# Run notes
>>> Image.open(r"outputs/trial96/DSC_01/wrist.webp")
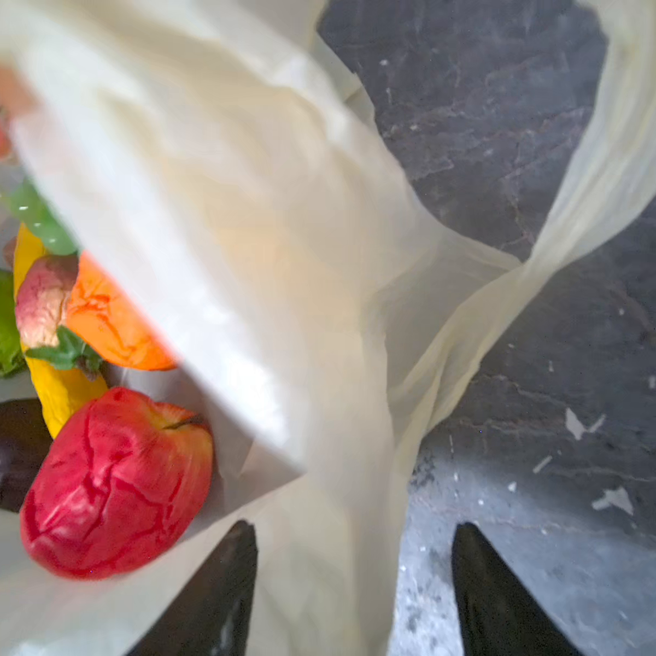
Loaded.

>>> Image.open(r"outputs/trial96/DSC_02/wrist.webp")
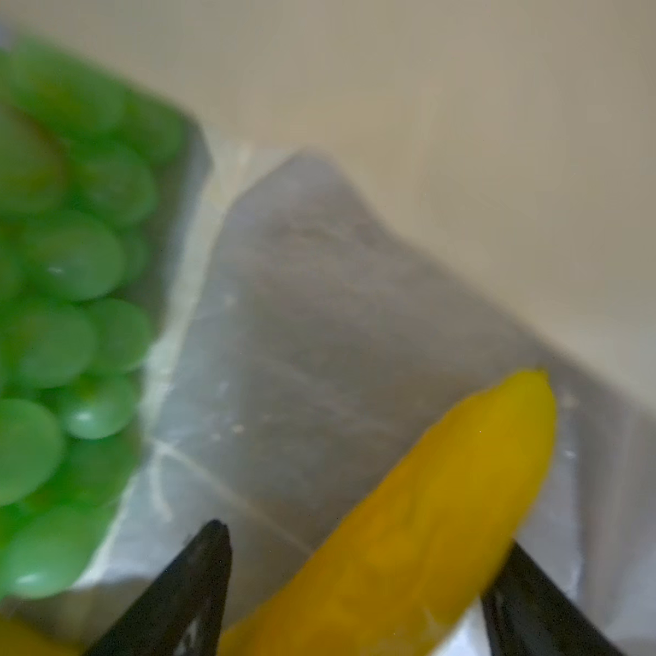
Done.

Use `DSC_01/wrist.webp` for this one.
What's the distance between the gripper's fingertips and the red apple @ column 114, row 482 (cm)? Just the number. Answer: 10
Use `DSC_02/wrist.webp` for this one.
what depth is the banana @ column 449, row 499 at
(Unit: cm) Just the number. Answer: 7
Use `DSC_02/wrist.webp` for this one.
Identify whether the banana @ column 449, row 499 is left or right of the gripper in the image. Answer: right
